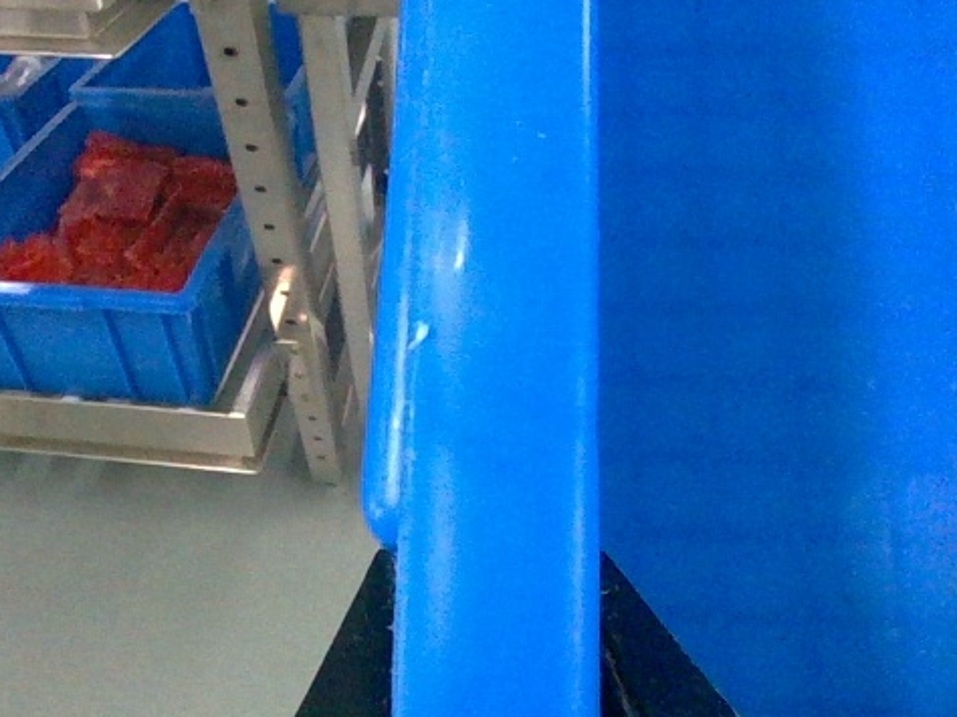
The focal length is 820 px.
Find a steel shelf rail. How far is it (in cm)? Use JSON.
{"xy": [481, 445], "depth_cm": 6.6}
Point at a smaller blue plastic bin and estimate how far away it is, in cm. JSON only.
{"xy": [158, 348], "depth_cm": 94.1}
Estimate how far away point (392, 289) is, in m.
0.070
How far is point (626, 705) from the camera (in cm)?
7.2
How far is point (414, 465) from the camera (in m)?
0.066
